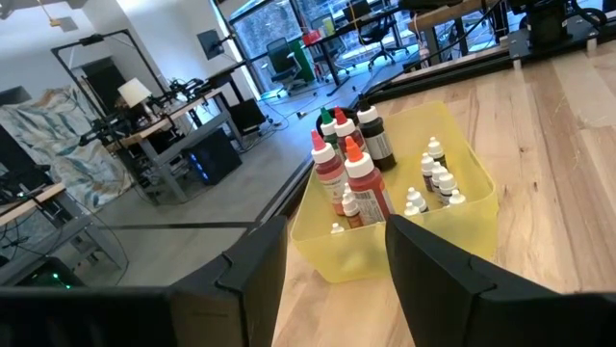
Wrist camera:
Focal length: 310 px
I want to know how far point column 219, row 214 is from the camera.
9.3 feet from the camera.
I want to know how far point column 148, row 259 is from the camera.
8.7 feet from the camera.
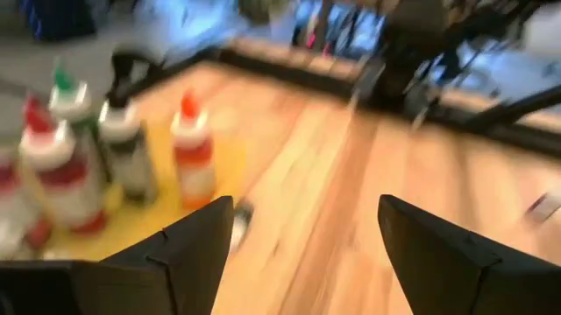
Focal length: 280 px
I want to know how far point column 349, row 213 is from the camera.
1.0 feet from the camera.
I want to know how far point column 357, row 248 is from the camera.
0.9 feet from the camera.
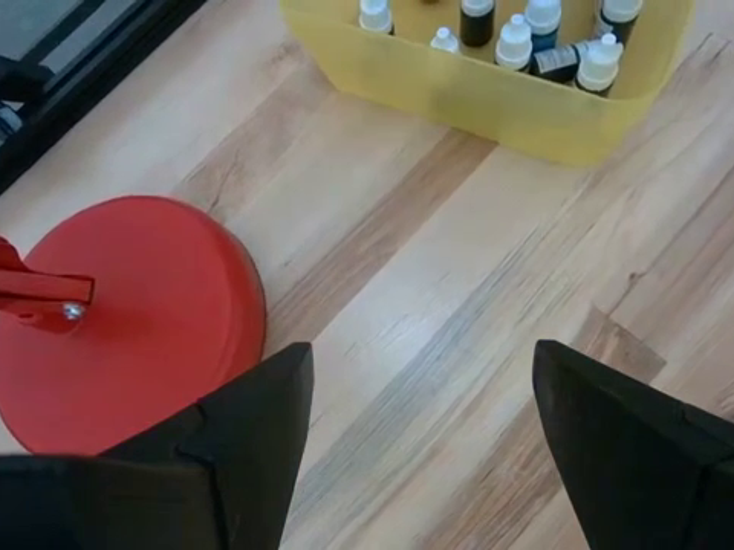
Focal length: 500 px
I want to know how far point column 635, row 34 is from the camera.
0.9 feet from the camera.
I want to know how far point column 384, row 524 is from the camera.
0.7 feet from the camera.
